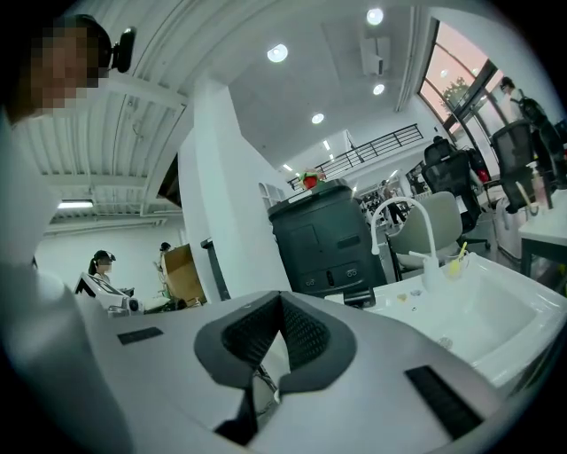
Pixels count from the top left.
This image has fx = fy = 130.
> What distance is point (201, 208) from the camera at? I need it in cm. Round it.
Depth: 123cm.
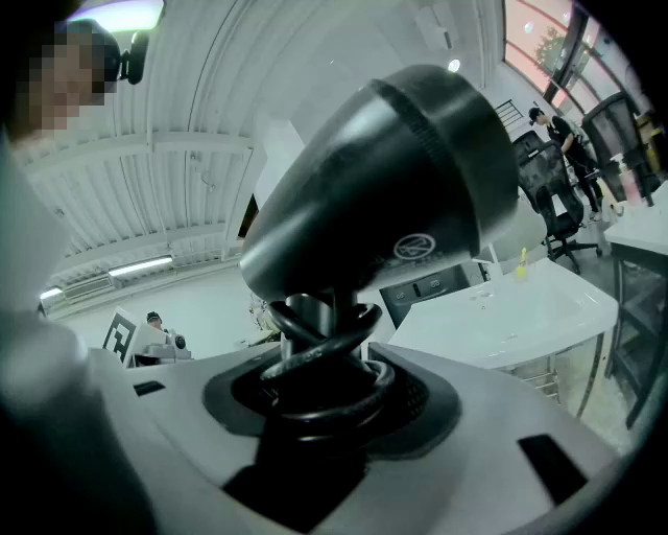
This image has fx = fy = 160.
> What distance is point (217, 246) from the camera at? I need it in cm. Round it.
Depth: 336cm.
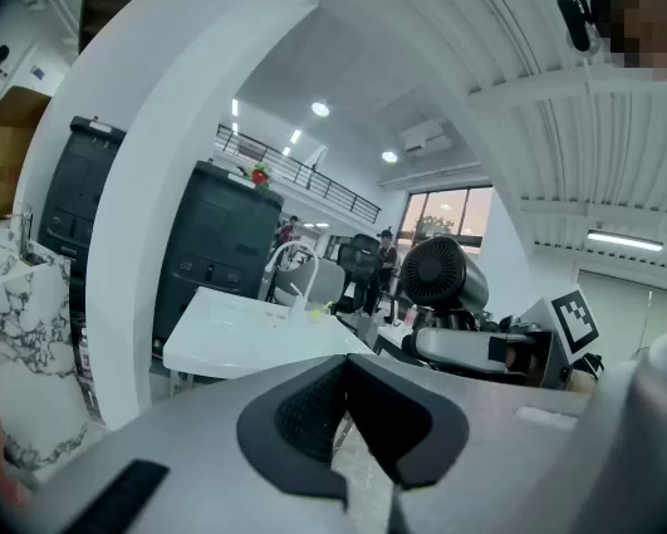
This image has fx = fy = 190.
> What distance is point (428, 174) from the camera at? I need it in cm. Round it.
Depth: 519cm.
